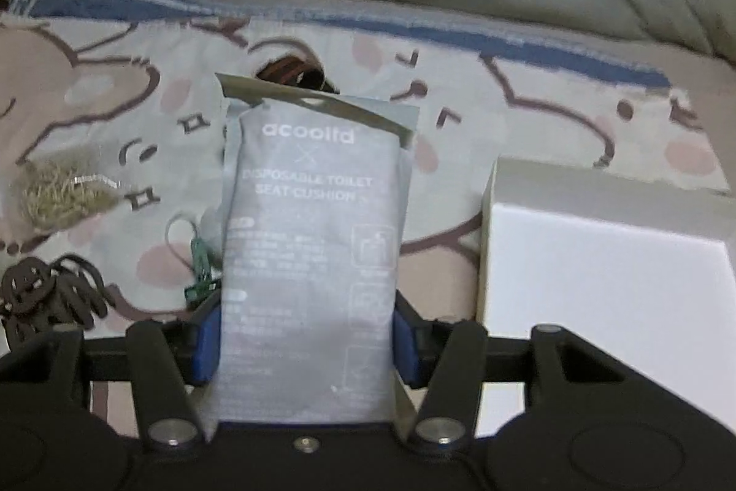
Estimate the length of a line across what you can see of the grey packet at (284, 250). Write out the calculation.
Physical size ≈ 5.1 cm
Opposite edges: (223, 249), (398, 254)
Size in pixels = √((398 - 223)² + (254 - 249)²) = 175 px
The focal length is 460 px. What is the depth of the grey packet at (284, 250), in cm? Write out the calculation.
Depth = focal length × physical size / size in pixels = 460 × 5.1 / 175 = 13.4 cm
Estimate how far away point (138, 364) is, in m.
0.074
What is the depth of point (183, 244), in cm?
33.6
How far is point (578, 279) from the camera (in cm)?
30.0
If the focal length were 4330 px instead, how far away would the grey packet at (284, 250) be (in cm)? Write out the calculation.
Depth = focal length × physical size / size in pixels = 4330 × 5.1 / 175 = 126.2 cm
